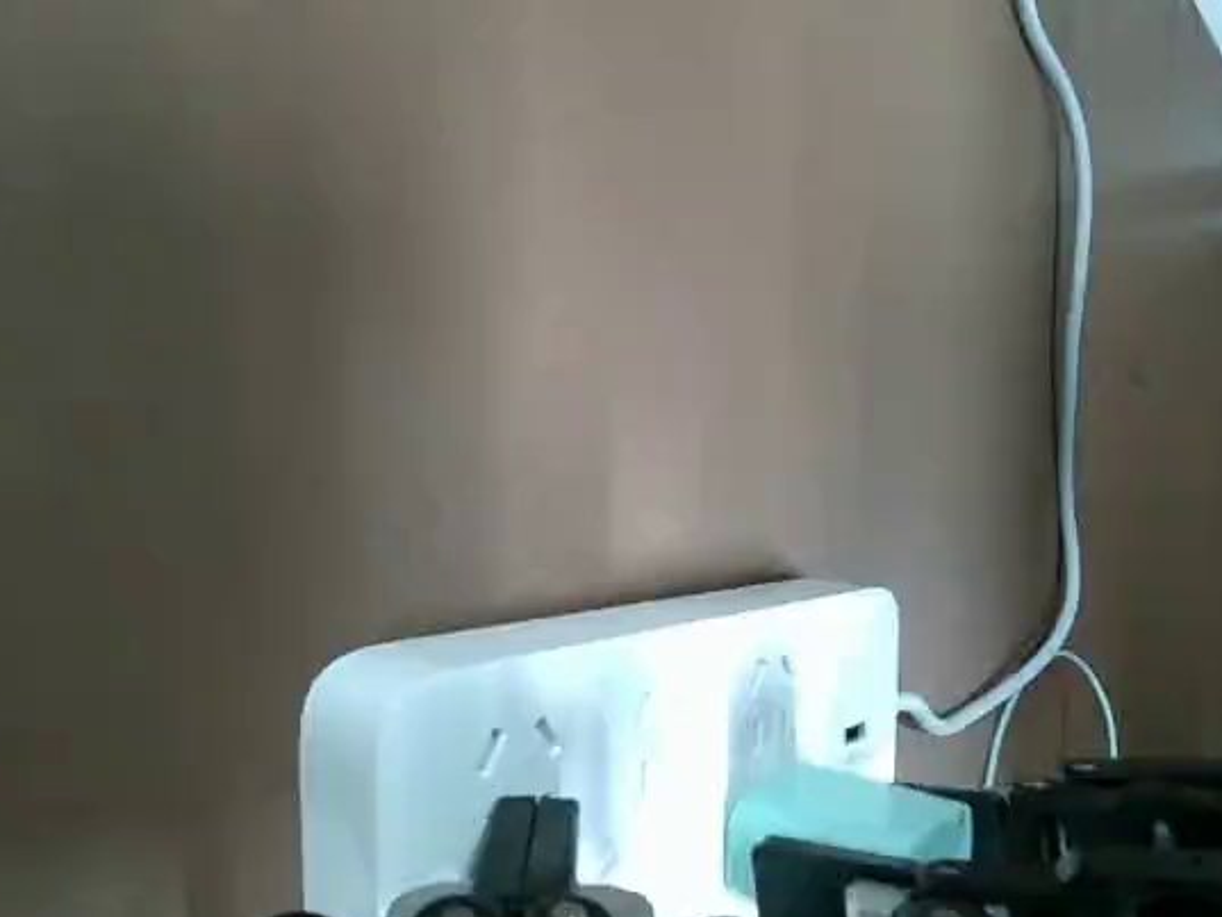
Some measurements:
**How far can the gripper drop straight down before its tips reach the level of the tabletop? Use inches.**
The drop is 1.4 inches.

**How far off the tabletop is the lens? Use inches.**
The camera is at 5.8 inches.

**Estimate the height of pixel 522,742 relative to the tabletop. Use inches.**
It's 1.1 inches up.

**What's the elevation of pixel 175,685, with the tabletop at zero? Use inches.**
Its height is 0.0 inches.

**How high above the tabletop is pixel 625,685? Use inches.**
Its height is 1.1 inches.

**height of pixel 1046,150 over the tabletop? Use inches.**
It's 0.0 inches up.

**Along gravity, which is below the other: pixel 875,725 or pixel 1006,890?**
Pixel 875,725 is lower.

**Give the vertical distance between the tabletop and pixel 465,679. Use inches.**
It's 1.0 inches up.

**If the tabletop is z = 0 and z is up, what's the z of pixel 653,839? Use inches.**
It's 1.1 inches up.

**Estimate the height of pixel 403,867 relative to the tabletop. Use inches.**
It's 1.0 inches up.

